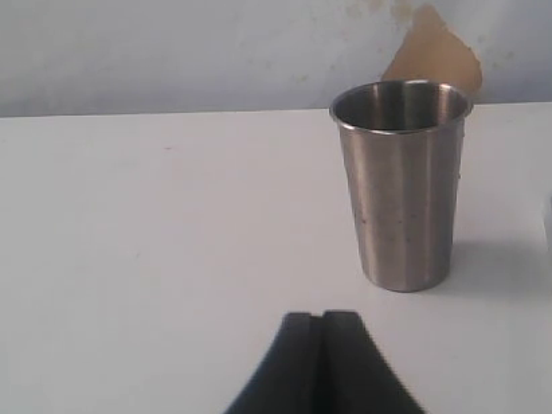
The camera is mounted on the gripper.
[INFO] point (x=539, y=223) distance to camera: 48.3 centimetres
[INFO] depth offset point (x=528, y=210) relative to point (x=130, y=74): -29.5 centimetres
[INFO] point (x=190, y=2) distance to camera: 73.1 centimetres
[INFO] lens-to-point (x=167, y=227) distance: 53.8 centimetres
